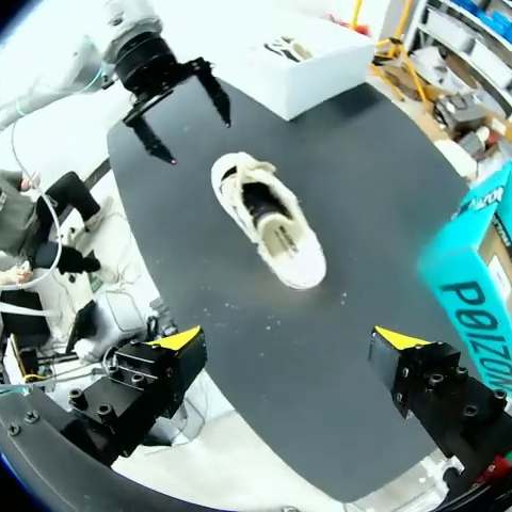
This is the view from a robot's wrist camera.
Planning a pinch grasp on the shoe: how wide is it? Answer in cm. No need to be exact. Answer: 9 centimeters
